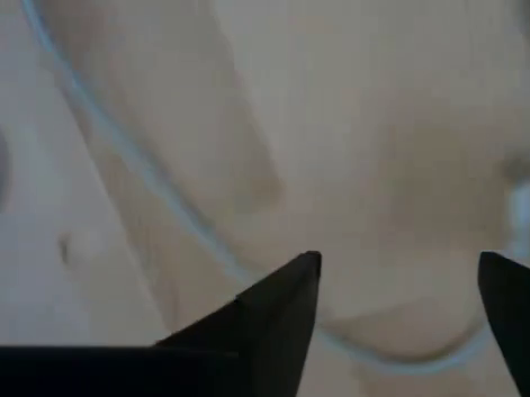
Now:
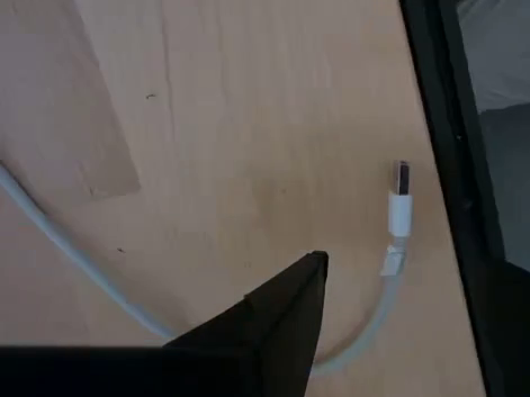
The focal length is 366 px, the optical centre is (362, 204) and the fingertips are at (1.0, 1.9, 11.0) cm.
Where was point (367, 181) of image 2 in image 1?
[485, 180]
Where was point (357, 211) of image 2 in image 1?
[476, 210]
